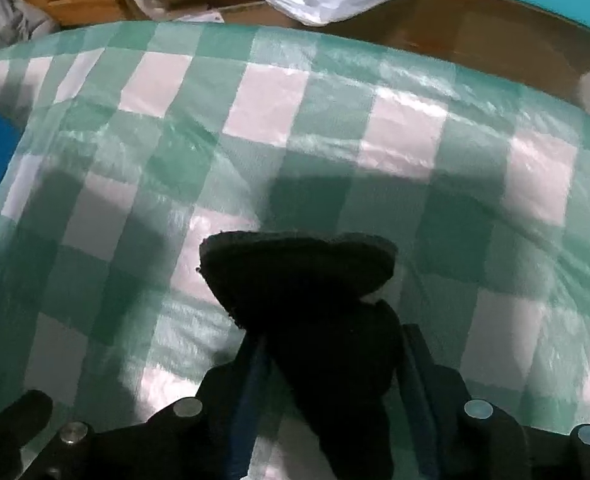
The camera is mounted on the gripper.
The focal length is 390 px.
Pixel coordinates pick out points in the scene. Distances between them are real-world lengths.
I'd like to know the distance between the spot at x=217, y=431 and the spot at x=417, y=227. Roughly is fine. ~106 millimeters
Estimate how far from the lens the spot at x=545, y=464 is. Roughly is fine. 57 millimeters or so.
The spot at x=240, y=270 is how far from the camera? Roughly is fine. Maybe 110 millimeters.
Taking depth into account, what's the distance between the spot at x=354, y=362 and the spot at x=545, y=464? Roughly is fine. Somewhere around 58 millimeters.
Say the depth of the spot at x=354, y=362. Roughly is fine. Maybe 103 millimeters.
